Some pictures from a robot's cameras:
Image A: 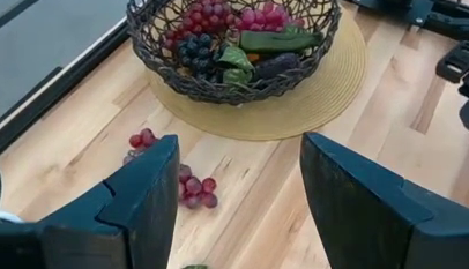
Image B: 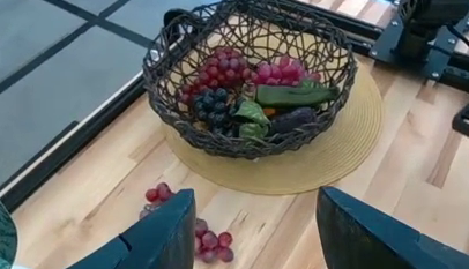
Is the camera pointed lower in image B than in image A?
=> no
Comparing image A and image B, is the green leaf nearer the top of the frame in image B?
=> no
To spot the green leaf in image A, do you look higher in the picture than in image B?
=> yes
